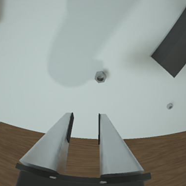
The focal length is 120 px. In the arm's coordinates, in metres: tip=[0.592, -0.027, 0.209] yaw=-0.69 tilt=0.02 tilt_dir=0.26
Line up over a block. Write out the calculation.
Block: pixel (182, 40)
Going straight down, the gripper lands at: (90, 70)
Gap right in the image: about 0.148 m
Gap up in the image: about 0.077 m
Image right, in the arm's axes = (cos(yaw), sin(yaw)) = (cos(-0.69), sin(-0.69)) = (0.771, -0.637)
Image up, in the arm's axes = (-sin(yaw), cos(yaw)) = (0.637, 0.771)
Move = gap right * image right + gap up * image up = 0.148 * (0.771, -0.637) + 0.077 * (0.637, 0.771) = (0.163, -0.035) m
New position = tip + move = (0.592, -0.027) + (0.163, -0.035) = (0.755, -0.062) m
Length of the move = sqrt(0.163^2 + (-0.035)^2) = 0.167 m
Already lined up (within 0.02 m)? 0.167 >= 0.02, so no
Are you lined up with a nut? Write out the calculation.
Nut: pixel (100, 79)
Going straight down, the gripper lands at: (90, 70)
Gap right in the image: about 0.019 m
Gap up in the image: about -0.018 m
Image right, in the arm's axes = (cos(yaw), sin(yaw)) = (cos(-0.69), sin(-0.69)) = (0.771, -0.637)
Image up, in the arm's axes = (-sin(yaw), cos(yaw)) = (0.637, 0.771)
Move = gap right * image right + gap up * image up = 0.019 * (0.771, -0.637) + (-0.018) * (0.637, 0.771) = (0.003, -0.026) m
New position = tip + move = (0.592, -0.027) + (0.003, -0.026) = (0.595, -0.053) m
Length of the move = sqrt(0.003^2 + (-0.026)^2) = 0.026 m
Lined up (within 0.02 m)? 0.026 >= 0.02, so no
